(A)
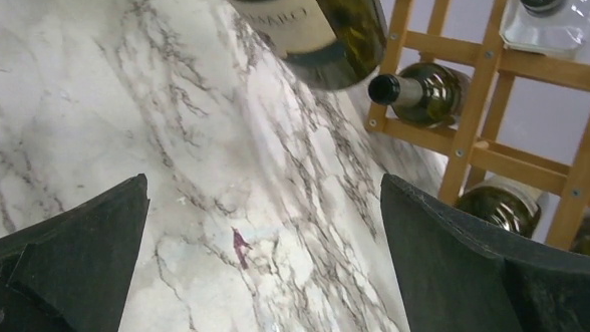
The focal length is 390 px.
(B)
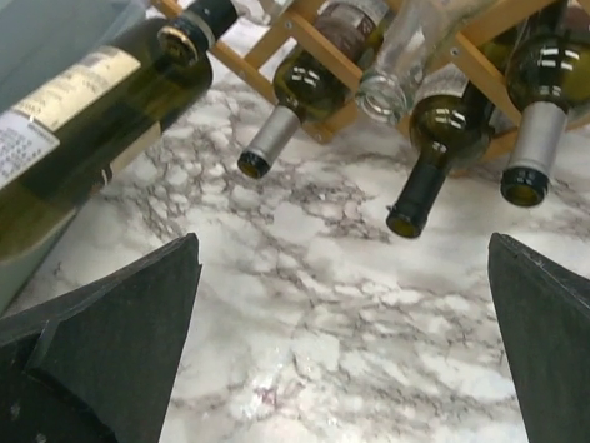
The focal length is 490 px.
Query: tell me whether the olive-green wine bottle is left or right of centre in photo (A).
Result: Right
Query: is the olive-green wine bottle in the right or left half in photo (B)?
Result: Left
